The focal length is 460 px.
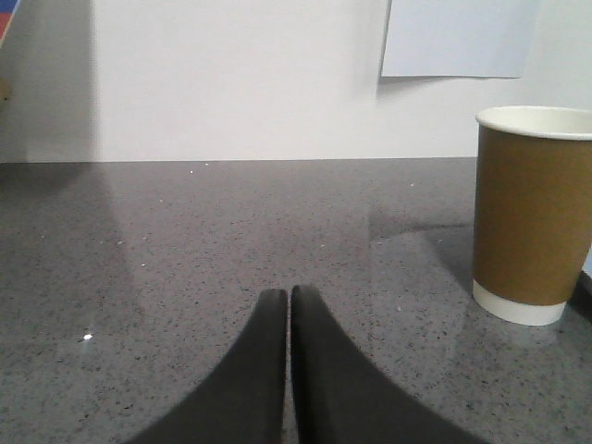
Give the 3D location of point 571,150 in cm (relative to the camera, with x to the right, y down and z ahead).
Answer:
(15.1, -2.7, 24.5)

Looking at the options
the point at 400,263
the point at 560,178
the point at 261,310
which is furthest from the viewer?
the point at 400,263

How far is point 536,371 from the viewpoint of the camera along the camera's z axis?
253mm

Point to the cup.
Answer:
[532, 213]

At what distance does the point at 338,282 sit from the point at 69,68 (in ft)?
1.623

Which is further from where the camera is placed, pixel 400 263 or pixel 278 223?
pixel 278 223

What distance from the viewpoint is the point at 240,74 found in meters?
0.623

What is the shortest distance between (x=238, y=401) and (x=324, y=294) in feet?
0.846

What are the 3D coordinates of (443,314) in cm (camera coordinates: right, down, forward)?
(10.2, 7.5, 30.0)

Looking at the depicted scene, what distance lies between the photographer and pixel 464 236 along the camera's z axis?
16.28 inches

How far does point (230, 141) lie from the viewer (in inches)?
25.85

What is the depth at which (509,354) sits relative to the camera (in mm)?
266

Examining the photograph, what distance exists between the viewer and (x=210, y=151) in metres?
0.661

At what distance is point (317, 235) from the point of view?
0.411m

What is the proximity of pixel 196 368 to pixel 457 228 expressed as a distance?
28.3 cm

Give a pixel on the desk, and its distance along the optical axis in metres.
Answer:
(186, 278), 0.338 metres

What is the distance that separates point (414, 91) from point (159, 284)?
45.9 cm

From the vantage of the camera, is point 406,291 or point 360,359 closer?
point 360,359

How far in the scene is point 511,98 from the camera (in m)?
0.643
